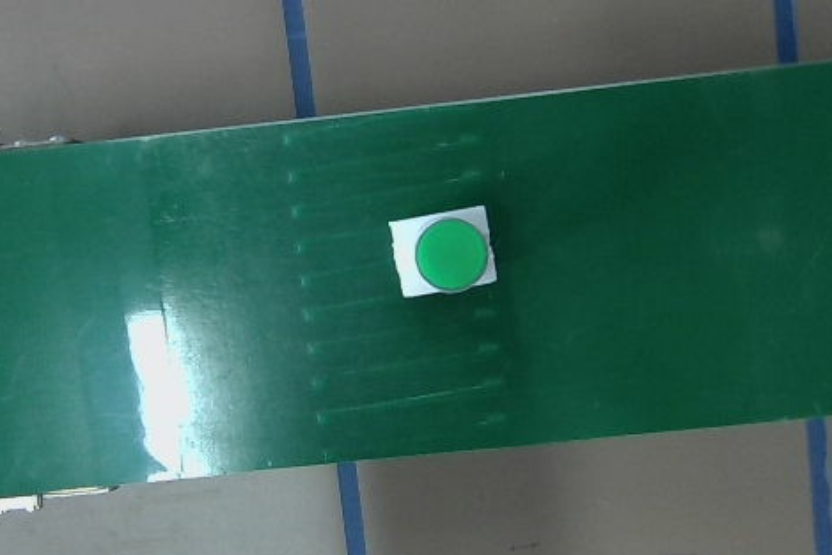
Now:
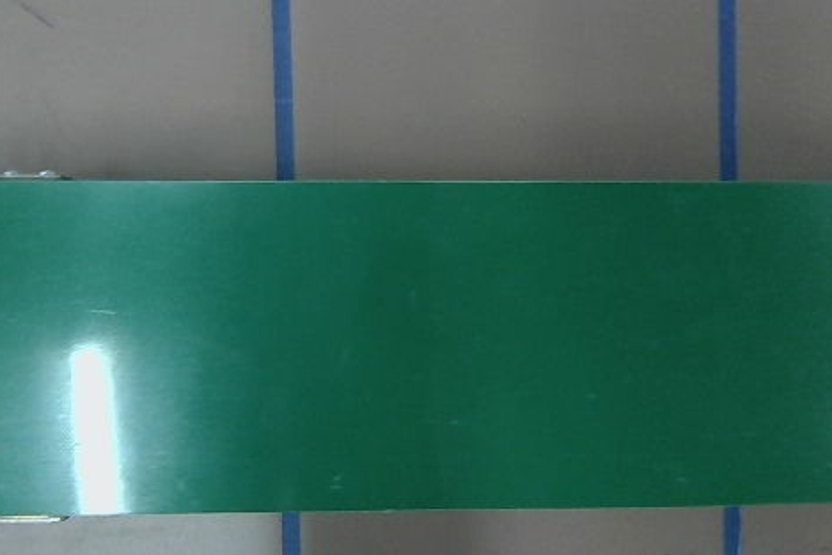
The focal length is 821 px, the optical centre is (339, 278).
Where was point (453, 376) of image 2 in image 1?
[497, 308]
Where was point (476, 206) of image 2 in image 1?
[506, 123]
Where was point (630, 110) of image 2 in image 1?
[672, 2]
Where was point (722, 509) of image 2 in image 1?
[808, 425]
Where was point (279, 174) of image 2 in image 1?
[298, 114]
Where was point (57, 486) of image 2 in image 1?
[101, 457]
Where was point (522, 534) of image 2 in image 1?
[591, 468]
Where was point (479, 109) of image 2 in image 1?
[505, 20]
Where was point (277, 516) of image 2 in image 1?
[332, 467]
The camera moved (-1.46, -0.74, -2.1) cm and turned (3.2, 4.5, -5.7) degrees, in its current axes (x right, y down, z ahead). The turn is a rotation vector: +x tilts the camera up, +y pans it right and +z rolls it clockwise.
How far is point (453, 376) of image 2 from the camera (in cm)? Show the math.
Match in image 1: (497, 308)
Lens distortion: small
With the camera's turn undone = (497, 308) rotated by (-3.2, -4.5, 5.7) degrees = (426, 366)
Parallax in x = 426 - 453 = -27 px
Pixels from centre = 426 - 339 = 87 px
Depth = (focal length × move right - pixels from centre × move ahead) / parallax = (821 × (-1.46) - 87 × (-2.1)) / (-27) = (-1198.66 - (-182.7)) / (-27) = -1015.96 / (-27) = 37.6 cm
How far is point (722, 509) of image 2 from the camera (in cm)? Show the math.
Match in image 1: (808, 425)
Lens distortion: small
With the camera's turn undone = (808, 425) rotated by (-3.2, -4.5, 5.7) degrees = (713, 508)
Parallax in x = 713 - 722 = -9 px, too small to triangulate
Depth by eye ≈ 44.6 cm
